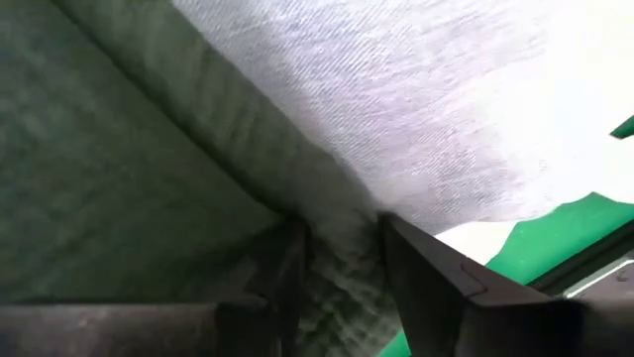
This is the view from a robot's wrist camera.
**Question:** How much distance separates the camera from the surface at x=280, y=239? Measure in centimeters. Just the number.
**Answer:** 8.3

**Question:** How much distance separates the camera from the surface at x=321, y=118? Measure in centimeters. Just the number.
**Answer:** 9.0

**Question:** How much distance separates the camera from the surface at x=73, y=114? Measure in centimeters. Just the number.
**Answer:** 7.5

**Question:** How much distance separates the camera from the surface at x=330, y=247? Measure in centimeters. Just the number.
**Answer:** 10.2

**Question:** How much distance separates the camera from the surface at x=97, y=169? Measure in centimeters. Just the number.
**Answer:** 7.9

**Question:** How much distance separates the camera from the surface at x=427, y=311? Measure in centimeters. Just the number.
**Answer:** 7.7

